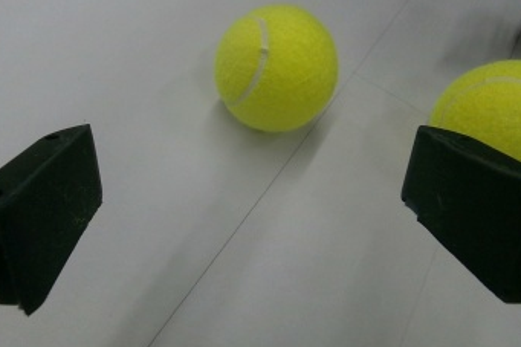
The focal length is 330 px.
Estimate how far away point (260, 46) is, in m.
0.151
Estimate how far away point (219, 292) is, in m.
0.153
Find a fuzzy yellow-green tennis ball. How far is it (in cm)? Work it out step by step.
Location: (277, 63)
Edges: (216, 68), (338, 68)
Apparent size = 338 - 216 = 122 px
Real size: about 6.1 cm
Depth = focal length * real size / apparent size = 330 * 6.1 / 122 = 16.5 cm
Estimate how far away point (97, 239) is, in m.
0.158
